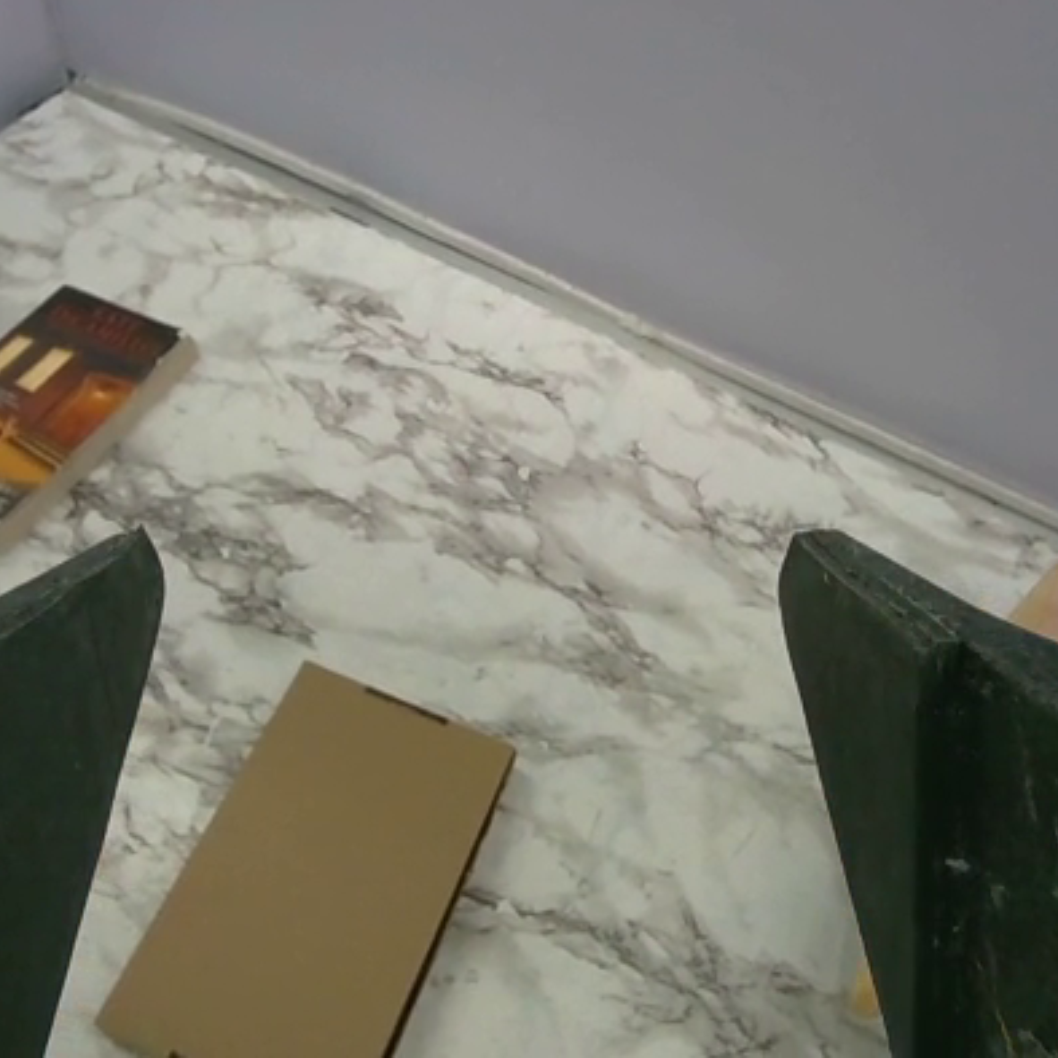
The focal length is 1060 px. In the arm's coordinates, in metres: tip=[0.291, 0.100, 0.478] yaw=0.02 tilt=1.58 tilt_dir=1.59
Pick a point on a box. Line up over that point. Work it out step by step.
Box: at (288, 943)
Going straight down, the gripper lands: below the picture
Offset right in the picture ≈ -0.086 m
Offset up in the picture ≈ 0.054 m
Picture right, in the arm's axes = (cos(yaw), sin(yaw)) = (cos(0.02), sin(0.02)) = (1.000, 0.020)
Picture up, in the arm's axes = (-sin(yaw), cos(yaw)) = (-0.020, 1.000)
Move = offset right × picture right + offset up × picture up = -0.086 × (1.000, 0.020) + 0.054 × (-0.020, 1.000) = (-0.087, 0.052) m
Target = tip + move = (0.291, 0.100) + (-0.087, 0.052) = (0.204, 0.152) m
Length of the move = √((-0.087)² + 0.052²) = 0.101 m
Lined up already (within 0.02 m)? 0.101 ≥ 0.02, so no
